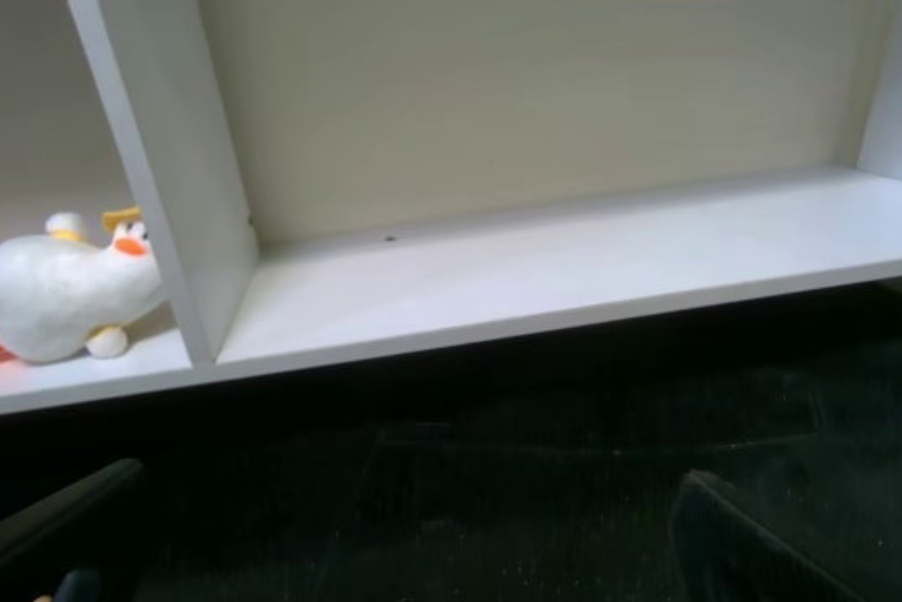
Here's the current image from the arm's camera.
Question: In a 1x2 grid whose cells are indexed by increasing x, which cell contains the divider @ (142,34), column 1 or column 0?
Answer: column 0

Question: Judged from the camera's view, is the sentence 'the white duck plush @ (65,290) is not on the gripper's left' true or false?
Answer: false

Question: To nudge the white duck plush @ (65,290) with the gripper, which way should the gripper head, right or left, from the camera's view?
Answer: left

